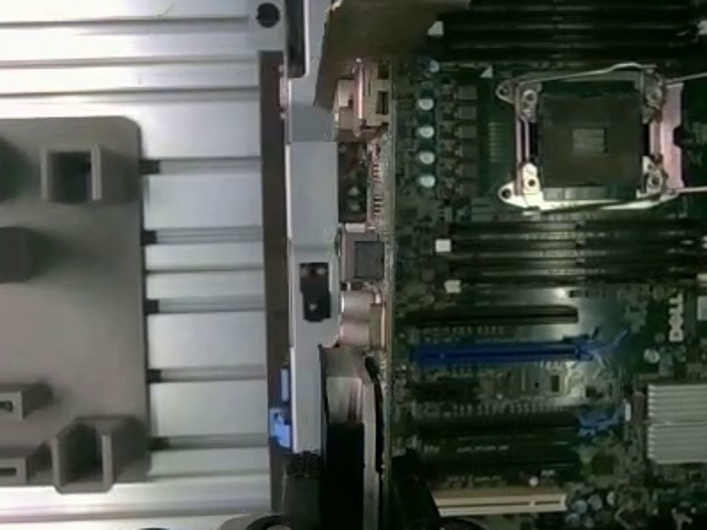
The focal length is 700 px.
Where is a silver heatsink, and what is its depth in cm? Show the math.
Pixel: (684, 413)
Edges: (687, 385), (687, 463)
Size in the image = 463 - 385 = 78 px
Physical size ≈ 4.4 cm
Distance from the camera = focal length · physical size / size in the image = 700 · 4.4 / 78 = 39.5 cm
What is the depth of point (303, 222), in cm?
23.2
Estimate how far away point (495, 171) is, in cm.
38.3
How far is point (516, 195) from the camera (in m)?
0.38
